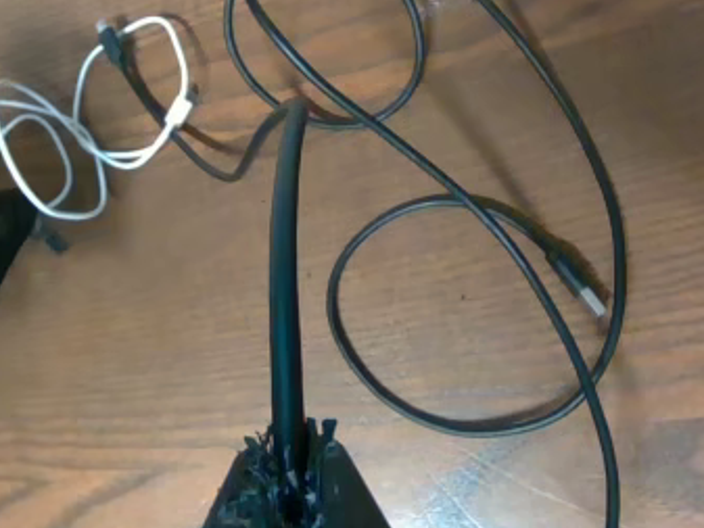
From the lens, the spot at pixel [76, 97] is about 422 mm away.
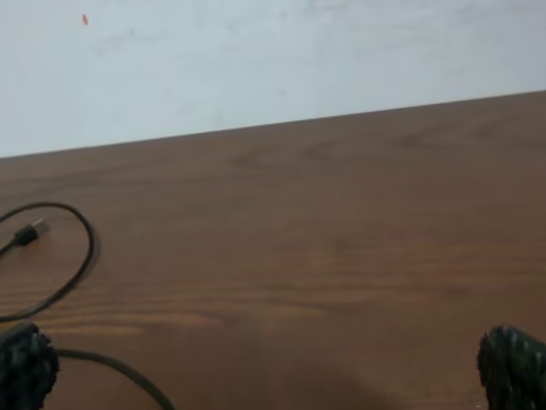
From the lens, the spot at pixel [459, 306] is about 309 mm away.
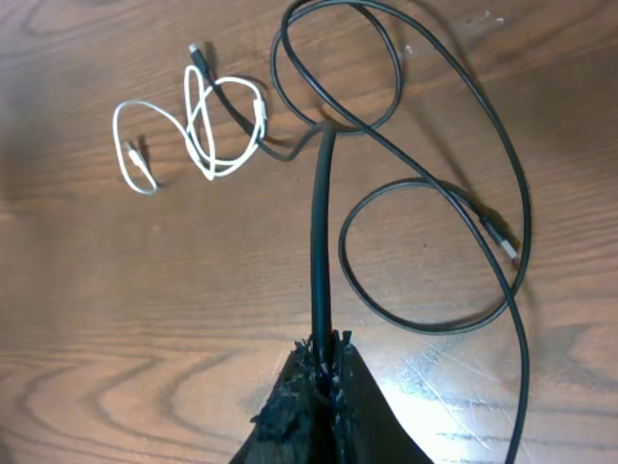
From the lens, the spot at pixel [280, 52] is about 383 mm away.
